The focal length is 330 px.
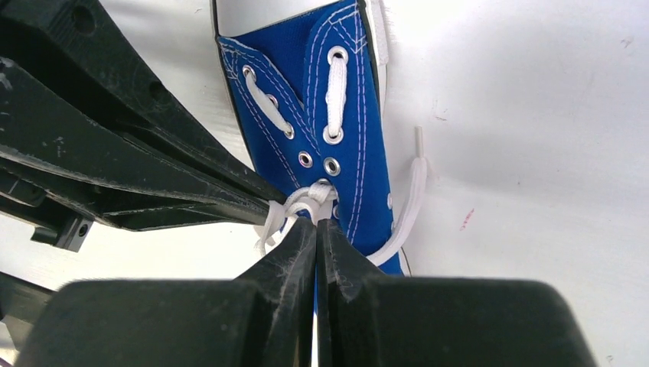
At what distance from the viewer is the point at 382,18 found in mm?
164

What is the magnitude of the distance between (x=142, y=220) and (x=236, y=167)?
0.194ft

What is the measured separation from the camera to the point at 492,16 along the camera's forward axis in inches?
6.27

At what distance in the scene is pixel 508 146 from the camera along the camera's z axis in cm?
18.1

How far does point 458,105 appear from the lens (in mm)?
180

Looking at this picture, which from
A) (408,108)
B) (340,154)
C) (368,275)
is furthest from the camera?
(408,108)

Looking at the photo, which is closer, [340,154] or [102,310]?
[102,310]

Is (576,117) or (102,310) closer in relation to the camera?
(102,310)

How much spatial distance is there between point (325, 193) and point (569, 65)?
134mm

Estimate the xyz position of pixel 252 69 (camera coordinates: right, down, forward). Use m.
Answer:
(-0.034, -0.055, 0.162)

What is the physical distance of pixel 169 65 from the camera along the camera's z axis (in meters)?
0.215

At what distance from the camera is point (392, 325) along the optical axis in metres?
0.033

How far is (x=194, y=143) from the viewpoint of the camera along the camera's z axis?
13.3 cm

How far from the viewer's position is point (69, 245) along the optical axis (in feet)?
0.486

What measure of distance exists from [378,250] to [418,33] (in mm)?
116

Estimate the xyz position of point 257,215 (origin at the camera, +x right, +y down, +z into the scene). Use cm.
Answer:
(-3.0, 1.6, 15.6)

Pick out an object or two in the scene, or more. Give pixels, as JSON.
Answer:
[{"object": "lace", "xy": [306, 200]}]

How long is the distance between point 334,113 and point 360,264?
0.251 ft
